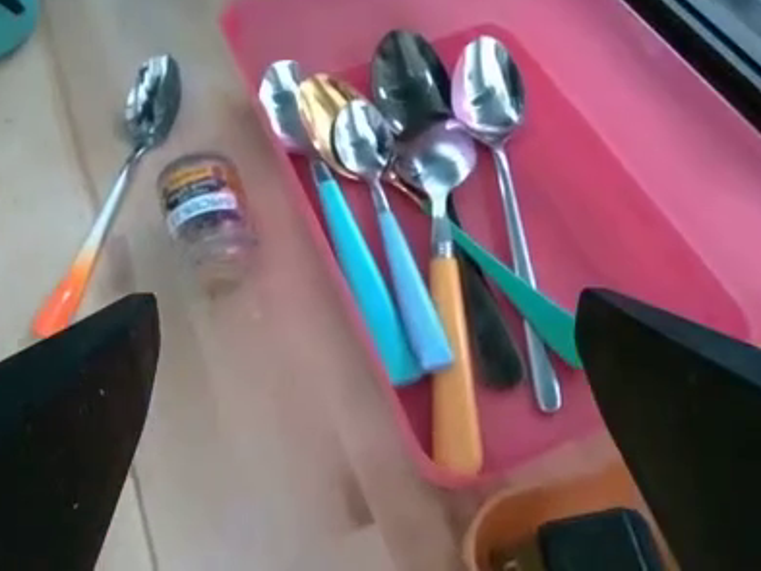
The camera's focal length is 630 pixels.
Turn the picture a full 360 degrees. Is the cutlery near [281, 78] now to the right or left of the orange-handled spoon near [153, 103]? Right
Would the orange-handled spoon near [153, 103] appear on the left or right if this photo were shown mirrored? Right
